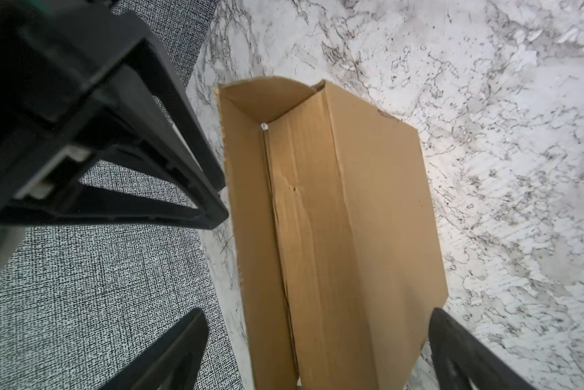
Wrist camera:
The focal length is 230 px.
How big a vertical shift, in the gripper's own frame, aims the gripper at the box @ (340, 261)?
up 0.010 m
How far laterally do the gripper fingers have to travel to be aligned with the box?
right 0.013 m
How far must the jaws travel forward to reach the level of the box?
0.021 m
